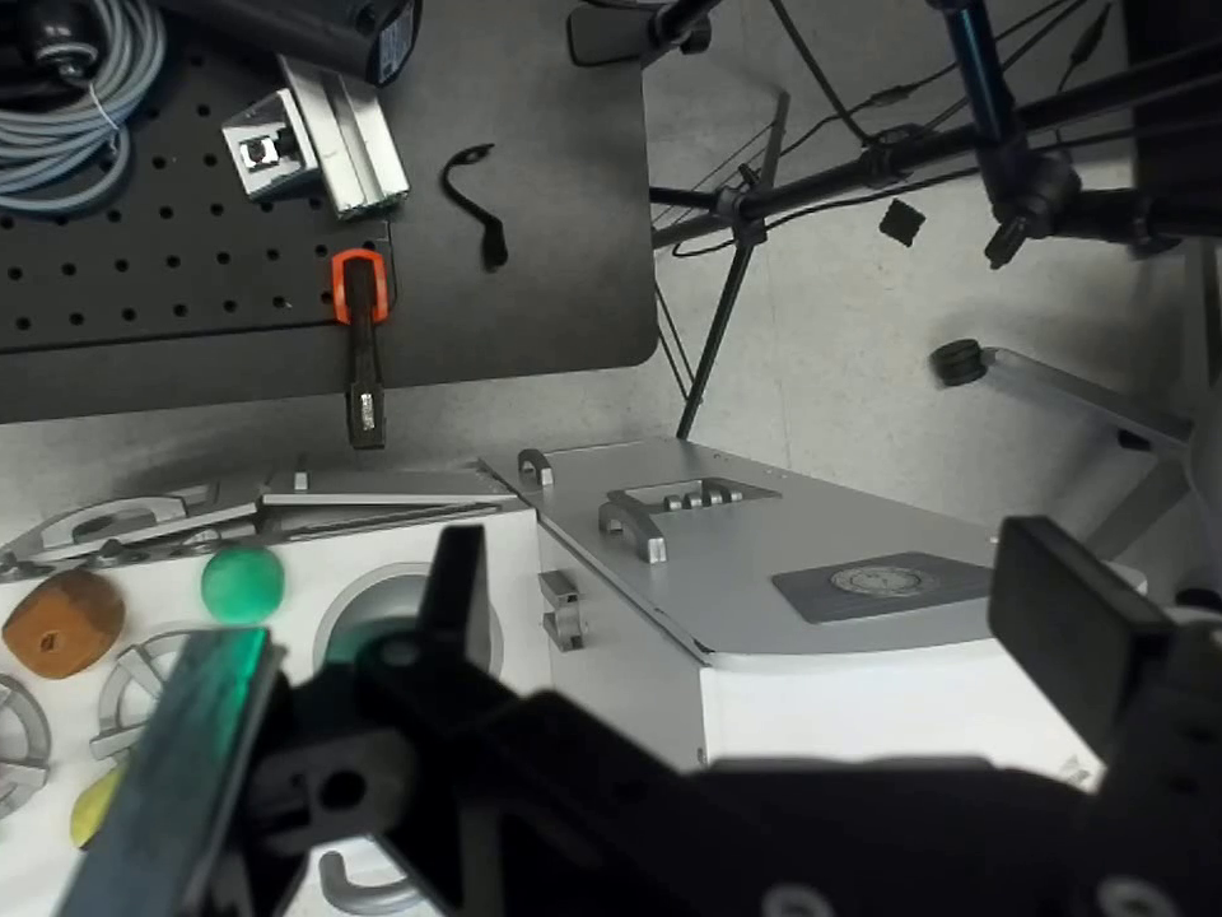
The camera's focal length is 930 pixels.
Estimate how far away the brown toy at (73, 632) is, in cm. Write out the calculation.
Physical size ≈ 6.9 cm
Opposite edges: (34, 589), (98, 658)
Apparent size = √((98 − 34)² + (658 − 589)²) = 94 px
Depth = focal length × physical size / apparent size = 930 × 6.9 / 94 = 68.3 cm
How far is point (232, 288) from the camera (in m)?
0.50
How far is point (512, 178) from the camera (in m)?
0.53
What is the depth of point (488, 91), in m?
0.52
